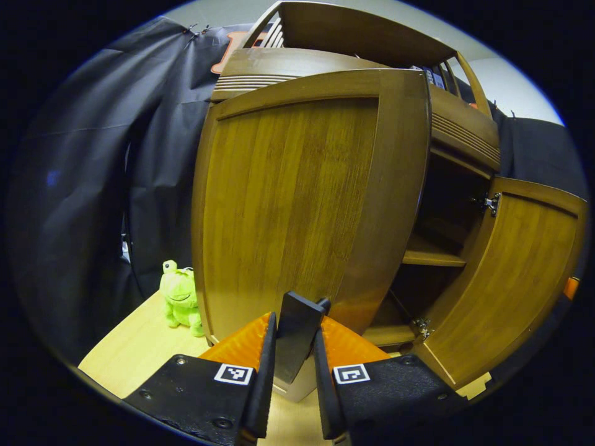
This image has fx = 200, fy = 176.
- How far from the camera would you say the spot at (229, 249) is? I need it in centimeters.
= 15.8
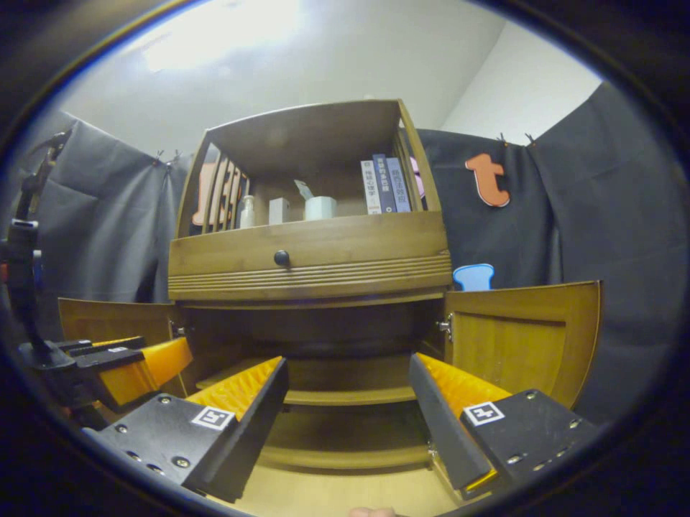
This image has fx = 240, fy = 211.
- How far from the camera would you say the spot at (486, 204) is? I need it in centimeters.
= 27.7
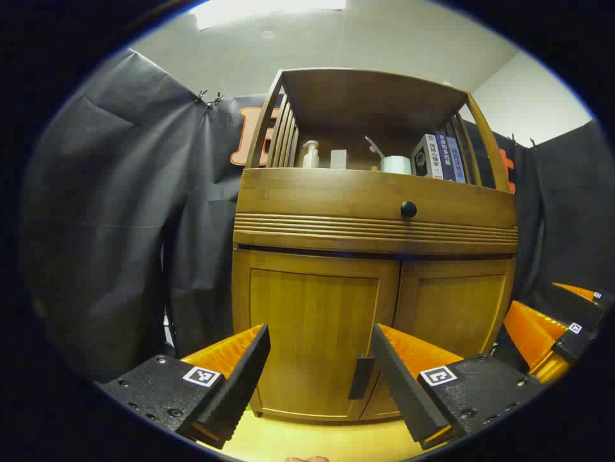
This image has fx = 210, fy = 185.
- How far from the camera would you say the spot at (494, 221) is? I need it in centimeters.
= 26.8
